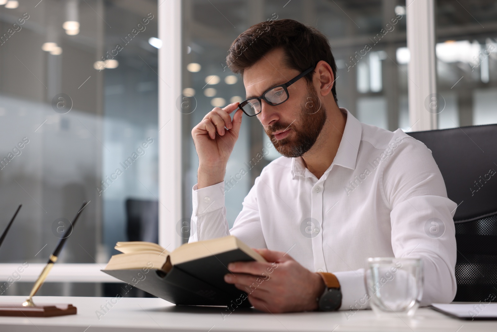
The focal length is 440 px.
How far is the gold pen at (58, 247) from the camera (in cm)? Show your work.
Edges: (86, 201), (27, 306)
Physical size parallel to the image plane: about 24.6 cm
Apparent size = sqrt((86 - 27)^2 + (306 - 201)^2) = 120 px
Depth = focal length * physical size / apparent size = 440 * 24.6 / 120 = 90.2 cm
